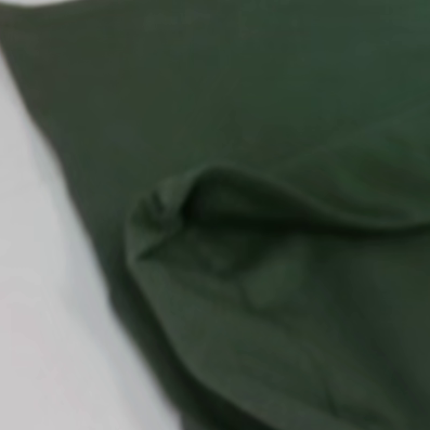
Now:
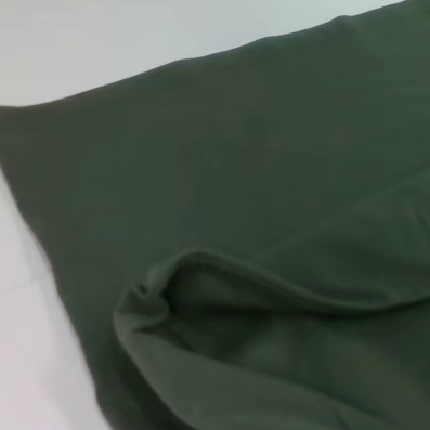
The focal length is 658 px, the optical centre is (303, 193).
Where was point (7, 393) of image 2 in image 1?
[17, 292]
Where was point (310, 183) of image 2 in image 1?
[332, 99]
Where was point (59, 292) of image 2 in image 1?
[70, 195]
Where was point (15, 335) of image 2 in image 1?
[26, 235]
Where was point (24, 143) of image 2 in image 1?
[32, 43]
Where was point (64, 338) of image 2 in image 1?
[76, 240]
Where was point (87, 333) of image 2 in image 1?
[100, 236]
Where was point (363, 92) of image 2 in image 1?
[389, 8]
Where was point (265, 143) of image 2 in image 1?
[286, 56]
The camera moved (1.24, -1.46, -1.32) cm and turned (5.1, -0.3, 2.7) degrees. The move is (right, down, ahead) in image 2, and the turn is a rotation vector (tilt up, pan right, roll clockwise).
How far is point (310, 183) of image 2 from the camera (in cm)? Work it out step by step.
Match in image 1: (332, 99)
Lens distortion: small
Corrected for the turn = (332, 99) rotated by (-5.1, 0.3, -2.7) degrees = (332, 157)
Disparity in y = 157 − 183 = -26 px
Pixels from centre = 157 − 193 = -36 px
Depth = (focal length × move down − pixels from centre × move ahead) / disparity = (658 × (-1.46) − (-36) × (-1.32)) / (-26) = (-960.68 − 47.52) / (-26) = -1008.2 / (-26) = 38.8 cm
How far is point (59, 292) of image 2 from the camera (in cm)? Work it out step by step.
Match in image 1: (70, 195)
Lens distortion: small
Corrected for the turn = (70, 195) rotated by (-5.1, 0.3, -2.7) degrees = (74, 265)
Disparity in y = 265 − 292 = -27 px
Pixels from centre = 265 − 193 = 72 px
Depth = (focal length × move down − pixels from centre × move ahead) / disparity = (658 × (-1.46) − 72 × (-1.32)) / (-27) = (-960.68 − (-95.04)) / (-27) = -865.64 / (-27) = 32.1 cm
